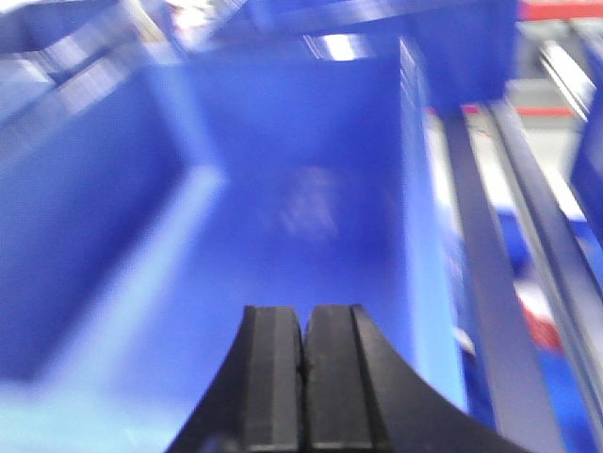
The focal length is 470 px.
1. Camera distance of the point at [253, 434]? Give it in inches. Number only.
2.9
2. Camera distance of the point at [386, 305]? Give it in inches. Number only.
17.1
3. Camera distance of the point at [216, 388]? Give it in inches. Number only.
3.4
